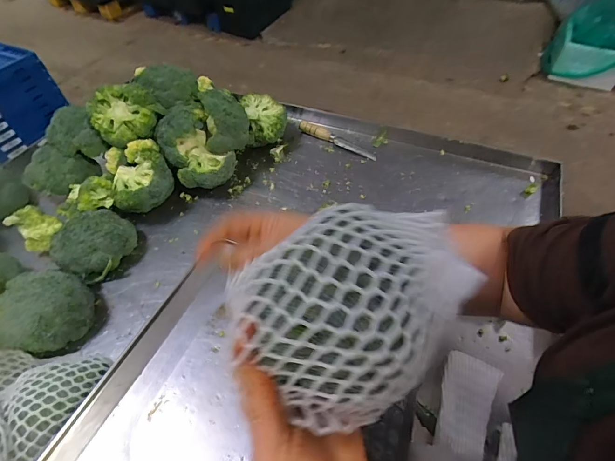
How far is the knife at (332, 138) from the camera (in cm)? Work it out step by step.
Opposite edges: (298, 124), (374, 155)
Actual span parallel to the image plane ≈ 19.2 cm
Apparent span = √((374 - 298)² + (155 - 124)²) = 82 px
Focal length ≈ 340 px
Depth = focal length × actual span / apparent span = 340 × 19.2 / 82 = 79.6 cm
